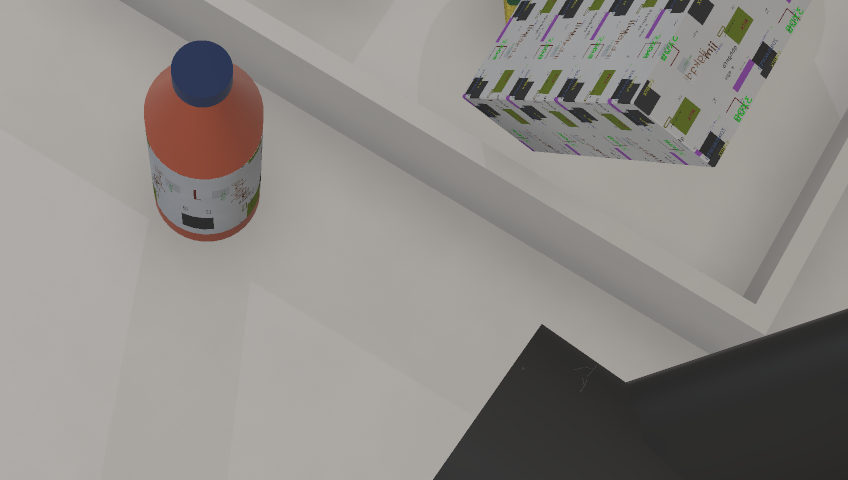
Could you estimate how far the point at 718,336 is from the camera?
100.8 cm

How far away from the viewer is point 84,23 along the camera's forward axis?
1059 mm

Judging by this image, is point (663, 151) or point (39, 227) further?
point (39, 227)

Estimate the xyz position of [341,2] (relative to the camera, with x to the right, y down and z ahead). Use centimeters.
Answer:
(-5.0, -14.4, 107.7)

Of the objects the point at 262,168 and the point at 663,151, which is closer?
the point at 663,151

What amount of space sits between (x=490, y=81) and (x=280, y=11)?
0.529 feet

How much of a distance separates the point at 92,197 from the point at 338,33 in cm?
17.8

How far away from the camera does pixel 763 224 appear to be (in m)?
1.06

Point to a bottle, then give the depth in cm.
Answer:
[205, 143], 89.0 cm

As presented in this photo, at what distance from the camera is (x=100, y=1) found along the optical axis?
3.492ft

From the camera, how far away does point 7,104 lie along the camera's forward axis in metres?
1.04

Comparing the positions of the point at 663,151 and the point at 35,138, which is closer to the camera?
the point at 663,151

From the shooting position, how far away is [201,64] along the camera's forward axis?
85.7 centimetres

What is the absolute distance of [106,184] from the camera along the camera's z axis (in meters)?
1.03

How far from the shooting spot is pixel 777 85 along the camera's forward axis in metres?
1.09

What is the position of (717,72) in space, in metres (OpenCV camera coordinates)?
(0.142, -0.081, 0.855)

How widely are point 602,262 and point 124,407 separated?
0.28 metres

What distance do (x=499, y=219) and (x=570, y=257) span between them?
4.7 cm
